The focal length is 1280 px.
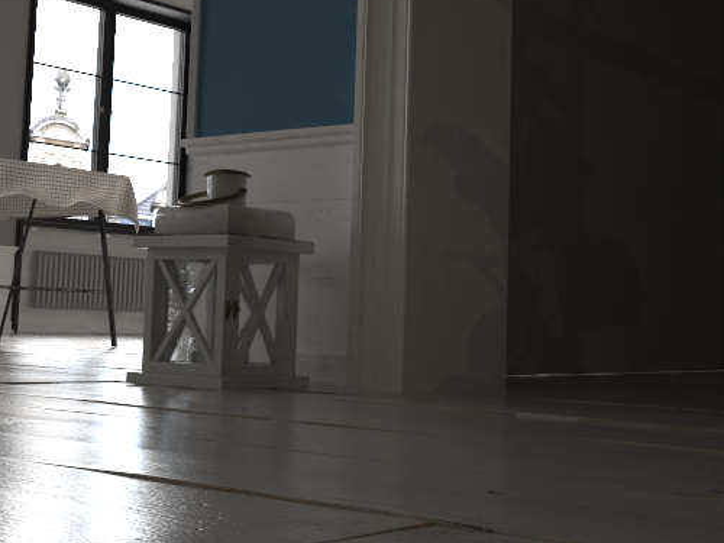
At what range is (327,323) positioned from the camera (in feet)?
9.62

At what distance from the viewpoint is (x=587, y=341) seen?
171 inches

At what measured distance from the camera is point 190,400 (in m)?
2.33

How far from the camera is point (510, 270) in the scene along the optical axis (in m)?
3.95

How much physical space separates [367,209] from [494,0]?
2.12ft

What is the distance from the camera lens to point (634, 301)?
4616 mm

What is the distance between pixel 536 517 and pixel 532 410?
4.21 ft

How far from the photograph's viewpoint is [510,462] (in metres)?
1.45

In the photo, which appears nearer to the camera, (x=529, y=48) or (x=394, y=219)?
(x=394, y=219)

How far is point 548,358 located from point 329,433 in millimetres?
2455

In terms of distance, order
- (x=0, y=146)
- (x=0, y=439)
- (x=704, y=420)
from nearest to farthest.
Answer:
(x=0, y=439), (x=704, y=420), (x=0, y=146)

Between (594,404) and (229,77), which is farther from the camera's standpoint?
(229,77)

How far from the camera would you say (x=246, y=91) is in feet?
10.3

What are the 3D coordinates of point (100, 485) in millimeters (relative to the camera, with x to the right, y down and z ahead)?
(-230, 188, 1143)

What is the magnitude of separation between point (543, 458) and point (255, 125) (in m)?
1.74

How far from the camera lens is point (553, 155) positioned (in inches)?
164

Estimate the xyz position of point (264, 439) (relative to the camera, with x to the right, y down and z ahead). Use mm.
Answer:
(-123, 210, 1633)

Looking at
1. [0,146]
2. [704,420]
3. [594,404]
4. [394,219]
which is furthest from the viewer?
[0,146]

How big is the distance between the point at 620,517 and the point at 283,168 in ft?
6.83

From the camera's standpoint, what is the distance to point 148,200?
168 feet

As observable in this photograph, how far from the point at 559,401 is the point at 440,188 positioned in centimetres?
55

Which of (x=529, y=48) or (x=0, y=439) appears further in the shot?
(x=529, y=48)

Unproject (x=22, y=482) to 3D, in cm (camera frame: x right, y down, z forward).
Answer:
(-30, 19, 114)
